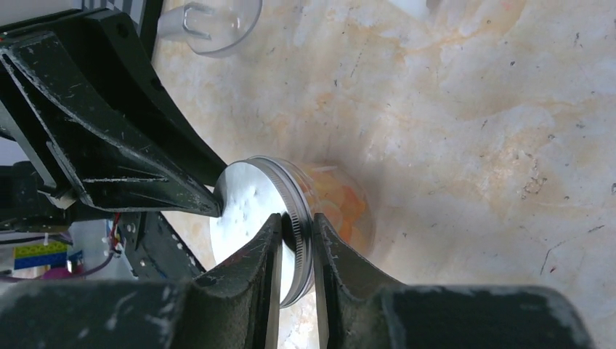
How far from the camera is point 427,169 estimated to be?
6.76 inches

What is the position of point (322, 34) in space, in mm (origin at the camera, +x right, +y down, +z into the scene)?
(10, -99, 219)

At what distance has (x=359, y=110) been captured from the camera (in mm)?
201

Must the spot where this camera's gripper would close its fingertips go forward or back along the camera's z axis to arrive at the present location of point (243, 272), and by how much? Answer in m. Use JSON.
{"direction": "back", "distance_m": 0.068}

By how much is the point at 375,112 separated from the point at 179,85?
266 millimetres

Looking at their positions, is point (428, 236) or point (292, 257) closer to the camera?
point (292, 257)

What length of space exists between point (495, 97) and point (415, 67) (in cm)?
4.5

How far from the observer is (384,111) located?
189mm

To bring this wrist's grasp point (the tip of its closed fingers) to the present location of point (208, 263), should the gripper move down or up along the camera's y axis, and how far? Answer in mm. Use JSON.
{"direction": "down", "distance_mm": 70}

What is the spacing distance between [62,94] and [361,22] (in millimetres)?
168

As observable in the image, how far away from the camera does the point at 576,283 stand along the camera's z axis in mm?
130

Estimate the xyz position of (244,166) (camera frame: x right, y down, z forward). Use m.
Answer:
(-0.034, -0.006, 0.170)

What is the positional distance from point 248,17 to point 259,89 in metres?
0.067

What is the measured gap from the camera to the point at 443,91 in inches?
6.50

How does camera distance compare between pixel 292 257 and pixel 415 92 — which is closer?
pixel 292 257

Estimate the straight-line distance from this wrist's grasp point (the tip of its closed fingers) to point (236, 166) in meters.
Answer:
0.052

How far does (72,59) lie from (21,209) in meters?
0.323

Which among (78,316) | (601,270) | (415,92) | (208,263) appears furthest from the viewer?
(208,263)

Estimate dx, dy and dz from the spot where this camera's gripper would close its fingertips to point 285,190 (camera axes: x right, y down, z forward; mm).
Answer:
(-7, -14, 1)

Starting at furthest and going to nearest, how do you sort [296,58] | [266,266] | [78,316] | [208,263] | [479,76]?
1. [208,263]
2. [296,58]
3. [479,76]
4. [266,266]
5. [78,316]

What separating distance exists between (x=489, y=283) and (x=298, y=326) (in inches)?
5.70

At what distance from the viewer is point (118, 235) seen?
51.2 cm

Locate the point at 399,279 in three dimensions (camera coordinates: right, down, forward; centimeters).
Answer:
(5.4, 6.0, 18.4)

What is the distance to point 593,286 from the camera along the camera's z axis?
0.416 feet

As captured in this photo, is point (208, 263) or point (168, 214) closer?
point (208, 263)

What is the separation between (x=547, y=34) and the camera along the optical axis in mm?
135

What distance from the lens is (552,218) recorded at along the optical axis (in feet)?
0.443
